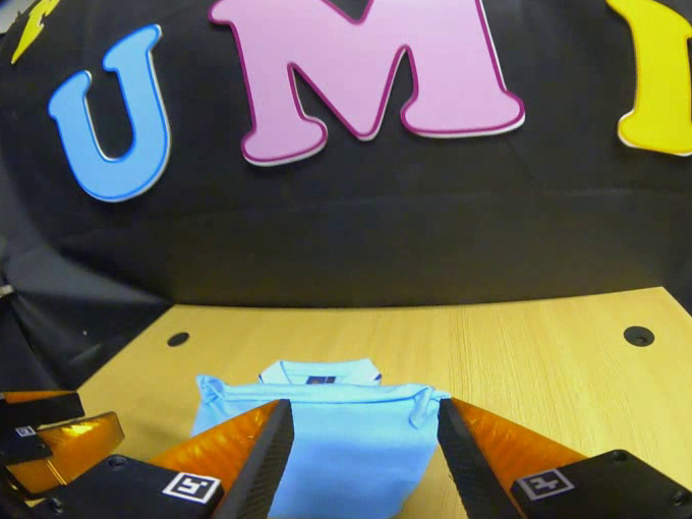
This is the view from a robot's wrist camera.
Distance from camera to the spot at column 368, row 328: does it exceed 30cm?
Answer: Yes.
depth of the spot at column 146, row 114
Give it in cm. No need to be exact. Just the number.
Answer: 39
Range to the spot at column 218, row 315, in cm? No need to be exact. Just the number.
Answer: 63
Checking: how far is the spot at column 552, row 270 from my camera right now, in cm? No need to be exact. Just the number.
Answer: 43
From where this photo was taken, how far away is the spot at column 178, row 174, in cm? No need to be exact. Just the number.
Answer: 45
